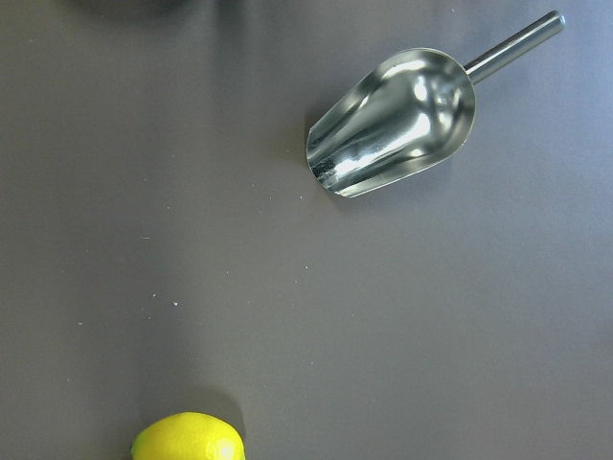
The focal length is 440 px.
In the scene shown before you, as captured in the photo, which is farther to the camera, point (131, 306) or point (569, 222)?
point (569, 222)

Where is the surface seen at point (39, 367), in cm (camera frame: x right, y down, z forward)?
(-22.3, 11.6, 36.8)

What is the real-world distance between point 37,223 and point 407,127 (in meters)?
0.318

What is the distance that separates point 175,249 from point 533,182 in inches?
13.19

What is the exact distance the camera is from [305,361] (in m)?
0.396

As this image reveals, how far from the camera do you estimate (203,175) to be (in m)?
0.381

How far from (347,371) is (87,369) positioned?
22.3cm

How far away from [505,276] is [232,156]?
0.904 ft

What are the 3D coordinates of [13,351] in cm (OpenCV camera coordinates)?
(-24.3, 10.2, 36.5)

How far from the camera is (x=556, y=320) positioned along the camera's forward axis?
1.391 ft

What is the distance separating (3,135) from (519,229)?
0.458 meters

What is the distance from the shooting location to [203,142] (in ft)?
1.248

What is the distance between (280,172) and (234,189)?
43mm

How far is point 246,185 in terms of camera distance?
15.19 inches

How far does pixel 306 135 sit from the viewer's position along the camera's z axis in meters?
0.392

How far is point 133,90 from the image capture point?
0.372m

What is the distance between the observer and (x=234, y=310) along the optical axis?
387 mm

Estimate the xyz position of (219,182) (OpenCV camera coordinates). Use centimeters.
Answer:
(-7.6, -4.0, 38.3)

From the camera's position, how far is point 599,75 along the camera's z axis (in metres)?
0.425

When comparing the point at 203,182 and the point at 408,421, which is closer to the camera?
the point at 203,182

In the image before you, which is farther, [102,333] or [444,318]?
[444,318]
